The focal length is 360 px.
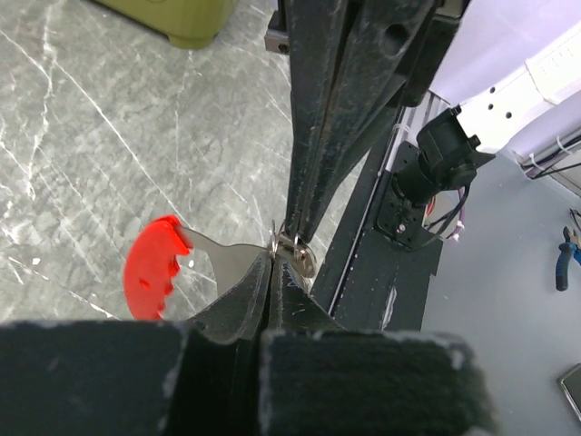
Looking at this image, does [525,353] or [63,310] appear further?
[525,353]

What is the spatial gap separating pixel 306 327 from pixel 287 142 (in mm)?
462

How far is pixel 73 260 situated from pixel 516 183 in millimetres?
752

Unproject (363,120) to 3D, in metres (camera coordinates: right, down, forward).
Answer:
(0.025, -0.033, 0.118)

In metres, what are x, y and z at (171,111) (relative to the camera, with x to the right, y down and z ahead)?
(-0.156, -0.144, 0.466)

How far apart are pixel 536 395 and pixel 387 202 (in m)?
0.33

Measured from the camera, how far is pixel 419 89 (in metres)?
0.15

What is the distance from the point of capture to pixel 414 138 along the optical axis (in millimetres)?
631

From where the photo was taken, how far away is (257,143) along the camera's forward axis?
1.628 ft

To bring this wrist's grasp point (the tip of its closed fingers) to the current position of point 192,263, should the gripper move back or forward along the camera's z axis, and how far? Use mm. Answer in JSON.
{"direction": "forward", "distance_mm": 235}

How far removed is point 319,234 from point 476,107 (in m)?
0.24

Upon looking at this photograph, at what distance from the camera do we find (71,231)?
1.162ft

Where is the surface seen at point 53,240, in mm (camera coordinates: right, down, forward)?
(-231, 19, 344)

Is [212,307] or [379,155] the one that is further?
[379,155]

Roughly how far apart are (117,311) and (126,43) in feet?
1.22

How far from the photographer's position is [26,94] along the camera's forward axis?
0.40 m

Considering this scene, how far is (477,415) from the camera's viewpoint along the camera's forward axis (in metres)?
0.03

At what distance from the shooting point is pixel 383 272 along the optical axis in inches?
18.55

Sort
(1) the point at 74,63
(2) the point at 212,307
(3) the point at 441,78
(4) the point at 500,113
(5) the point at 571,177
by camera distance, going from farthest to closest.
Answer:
1. (5) the point at 571,177
2. (3) the point at 441,78
3. (1) the point at 74,63
4. (4) the point at 500,113
5. (2) the point at 212,307

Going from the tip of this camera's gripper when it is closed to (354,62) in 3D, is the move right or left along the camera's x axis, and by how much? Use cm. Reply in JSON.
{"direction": "right", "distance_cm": 2.6}

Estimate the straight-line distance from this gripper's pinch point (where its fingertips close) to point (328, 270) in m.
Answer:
0.31

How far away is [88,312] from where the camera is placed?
1.075 feet

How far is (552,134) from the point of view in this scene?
68.1 centimetres

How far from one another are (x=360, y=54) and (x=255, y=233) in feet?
1.10

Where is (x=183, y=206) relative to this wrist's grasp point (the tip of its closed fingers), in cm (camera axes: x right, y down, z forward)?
(-11.6, -3.3, 26.2)

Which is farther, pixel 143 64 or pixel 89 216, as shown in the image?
pixel 143 64

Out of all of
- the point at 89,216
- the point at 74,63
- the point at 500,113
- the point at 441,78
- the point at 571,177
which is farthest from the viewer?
the point at 571,177
